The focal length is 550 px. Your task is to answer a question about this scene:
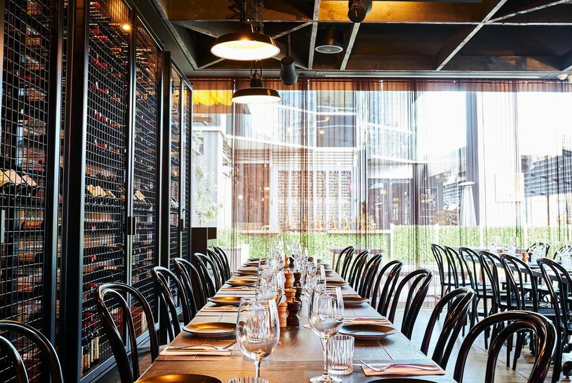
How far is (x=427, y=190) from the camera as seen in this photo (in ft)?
25.7

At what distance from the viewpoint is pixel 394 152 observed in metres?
7.82

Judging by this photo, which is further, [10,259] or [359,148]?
[359,148]

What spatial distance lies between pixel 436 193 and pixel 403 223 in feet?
2.10

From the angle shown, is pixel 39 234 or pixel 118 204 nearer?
pixel 39 234

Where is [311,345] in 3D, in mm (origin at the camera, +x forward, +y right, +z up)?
(2057, 95, -571)

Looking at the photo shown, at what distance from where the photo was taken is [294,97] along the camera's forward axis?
7809 millimetres

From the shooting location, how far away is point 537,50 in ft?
24.0

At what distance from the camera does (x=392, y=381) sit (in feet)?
5.02

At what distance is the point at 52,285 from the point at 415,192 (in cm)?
569

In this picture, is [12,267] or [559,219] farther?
[559,219]

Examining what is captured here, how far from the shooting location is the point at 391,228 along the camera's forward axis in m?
7.78

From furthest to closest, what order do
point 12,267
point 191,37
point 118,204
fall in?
point 191,37 → point 118,204 → point 12,267

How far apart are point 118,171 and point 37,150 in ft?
4.40

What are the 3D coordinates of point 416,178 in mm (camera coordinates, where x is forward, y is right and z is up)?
(7832, 1854, 189)

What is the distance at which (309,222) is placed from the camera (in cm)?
772

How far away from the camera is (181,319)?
6.71 meters

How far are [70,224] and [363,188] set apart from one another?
4996mm

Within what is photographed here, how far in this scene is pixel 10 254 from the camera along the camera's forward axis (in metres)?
2.75

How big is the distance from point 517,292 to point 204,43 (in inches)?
186

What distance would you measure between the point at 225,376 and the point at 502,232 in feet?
22.9

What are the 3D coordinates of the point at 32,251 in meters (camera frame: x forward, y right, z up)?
(2.97, -1.36, -0.32)

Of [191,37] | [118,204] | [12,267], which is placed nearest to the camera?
[12,267]
